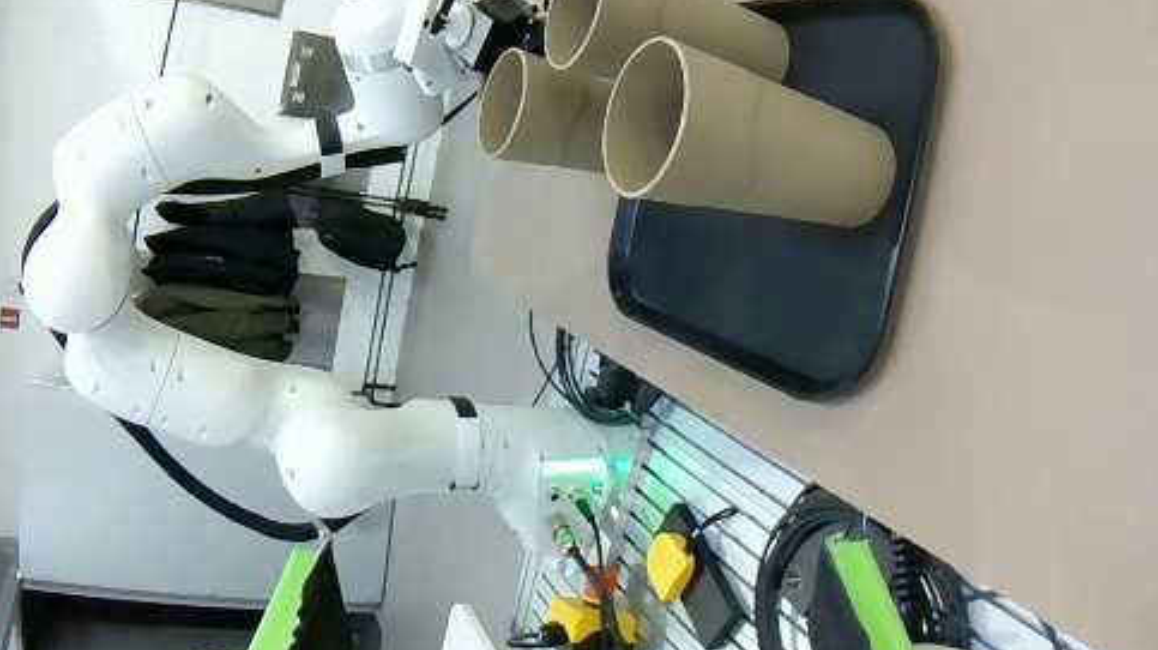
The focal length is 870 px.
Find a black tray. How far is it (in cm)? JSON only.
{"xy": [782, 301], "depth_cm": 57.1}
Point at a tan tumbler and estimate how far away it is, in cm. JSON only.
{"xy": [703, 133], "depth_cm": 41.2}
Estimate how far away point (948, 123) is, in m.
0.452
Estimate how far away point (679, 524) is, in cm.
87.8
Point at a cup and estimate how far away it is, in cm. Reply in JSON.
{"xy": [543, 113], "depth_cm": 62.3}
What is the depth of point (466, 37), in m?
0.753
